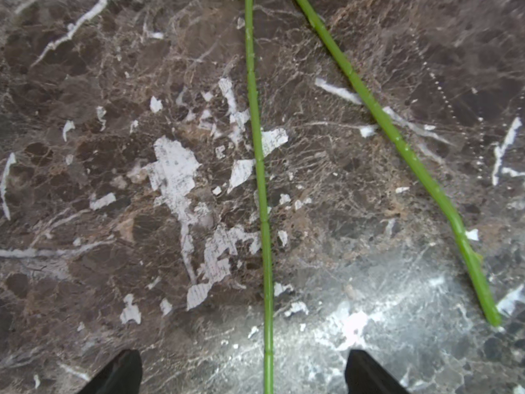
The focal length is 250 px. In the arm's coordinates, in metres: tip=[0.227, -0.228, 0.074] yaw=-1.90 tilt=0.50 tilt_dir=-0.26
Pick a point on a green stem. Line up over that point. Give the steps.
Green stem: pixel (472, 258)
Spot straight below the gripper: (245, 309)
Gap right in the image: about 0.123 m
Gap up in the image: about 0.032 m
Image right, in the arm's axes = (cos(yaw), sin(yaw)) = (cos(-1.90), sin(-1.90)) = (-0.323, -0.946)
Image up, in the arm's axes = (-sin(yaw), cos(yaw)) = (0.946, -0.323)
Move = gap right * image right + gap up * image up = 0.123 * (-0.323, -0.946) + 0.032 * (0.946, -0.323) = (-0.009, -0.127) m
New position = tip + move = (0.227, -0.228) + (-0.009, -0.127) = (0.218, -0.355) m
Distance to move = sqrt((-0.009)^2 + (-0.127)^2) = 0.127 m
Lined up already (within 0.02 m)? 0.127 >= 0.02, so no
